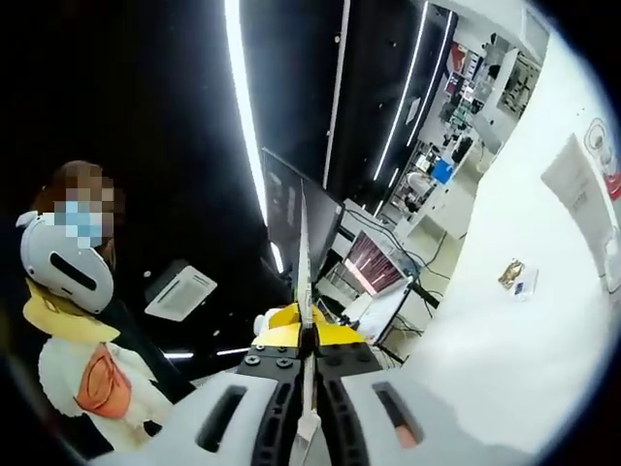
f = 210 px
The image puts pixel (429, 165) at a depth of 17.1 ft.
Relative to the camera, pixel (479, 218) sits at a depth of 2.0 ft.
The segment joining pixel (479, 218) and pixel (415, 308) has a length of 5.3 ft.
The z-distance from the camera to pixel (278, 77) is 6.0 ft.
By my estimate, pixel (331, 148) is 11.3 ft from the camera.
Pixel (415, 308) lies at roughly 6.2 ft from the camera.
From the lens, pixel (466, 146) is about 5.8 ft away.
